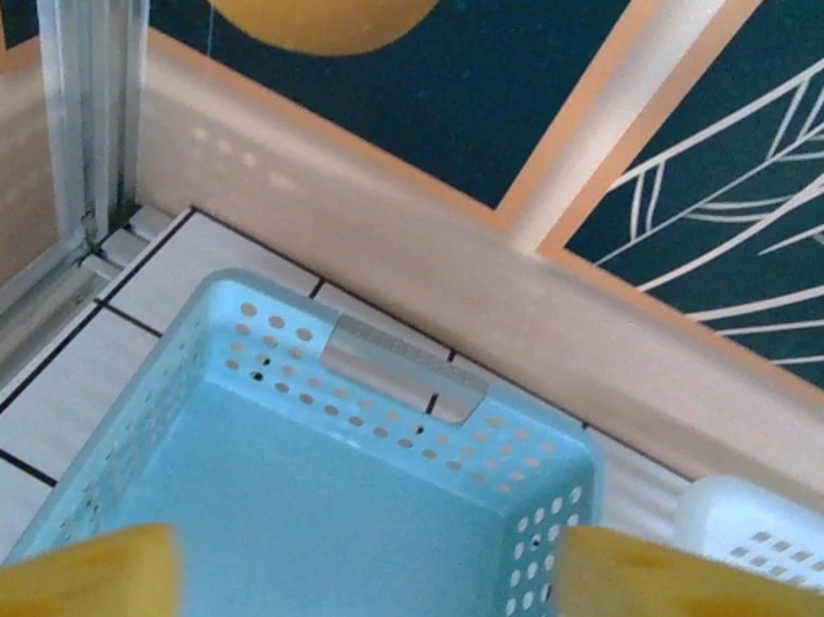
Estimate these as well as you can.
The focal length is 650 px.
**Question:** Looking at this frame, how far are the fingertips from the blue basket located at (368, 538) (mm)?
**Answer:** 250 millimetres away.

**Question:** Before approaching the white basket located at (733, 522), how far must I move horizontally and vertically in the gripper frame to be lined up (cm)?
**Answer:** It's 17.1 centimetres to the right and 13.9 centimetres down.

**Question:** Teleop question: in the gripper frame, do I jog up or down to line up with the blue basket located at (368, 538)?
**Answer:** To aim directly at the blue basket located at (368, 538), the end effector must shift, in its own frame, down.

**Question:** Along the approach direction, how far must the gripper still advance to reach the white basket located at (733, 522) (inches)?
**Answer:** Still 6.0 inches.

